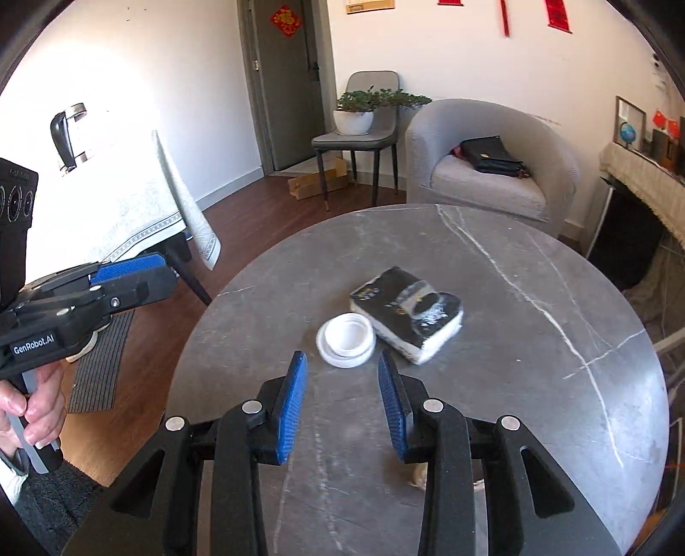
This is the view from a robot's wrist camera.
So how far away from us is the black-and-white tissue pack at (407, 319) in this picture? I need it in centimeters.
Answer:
Around 17.2 cm
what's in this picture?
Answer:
a gripper with blue-tipped jaws is reaching over a round grey table that holds a round white object and a black and white pack.
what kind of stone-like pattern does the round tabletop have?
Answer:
marble
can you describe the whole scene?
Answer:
it's a room with white walls, a brown floor and a round grey table in front, with gripper jaws reaching over it. behind the table there's a potted plant on a grey chair and an armchair with a black bag on it. on the left, a hand is holding another gripper near a second table covered with a cloth.
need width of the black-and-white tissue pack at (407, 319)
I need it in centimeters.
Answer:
Around 5.2 cm
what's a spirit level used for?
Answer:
it's used to check whether a surface is level or upright.
